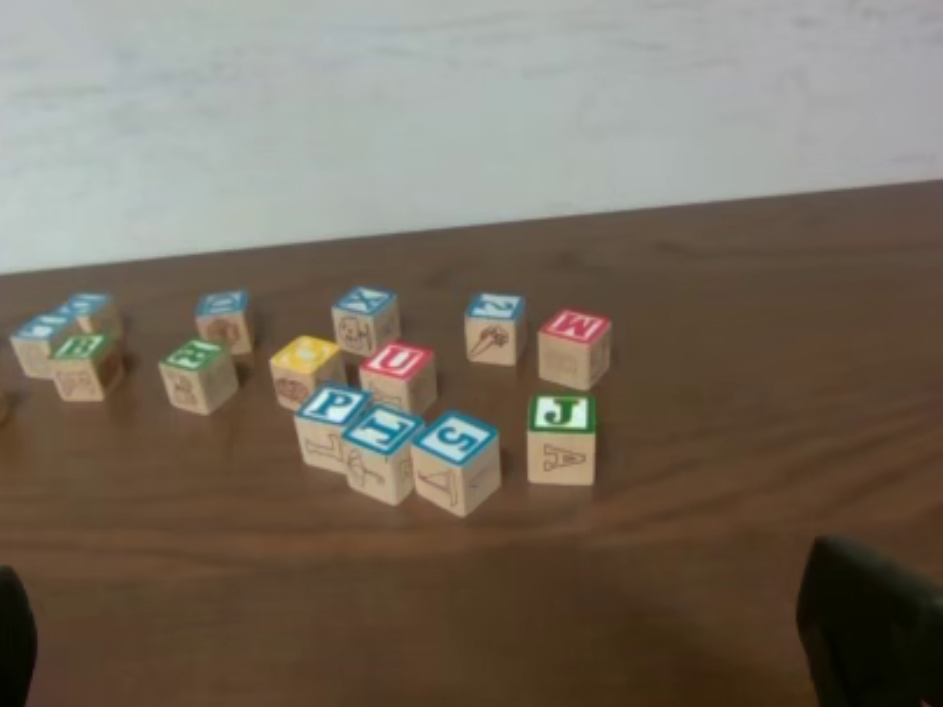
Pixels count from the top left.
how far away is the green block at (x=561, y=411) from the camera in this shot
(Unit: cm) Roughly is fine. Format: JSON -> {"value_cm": 35}
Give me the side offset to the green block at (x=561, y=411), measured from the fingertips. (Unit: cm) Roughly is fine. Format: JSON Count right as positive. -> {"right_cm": 7}
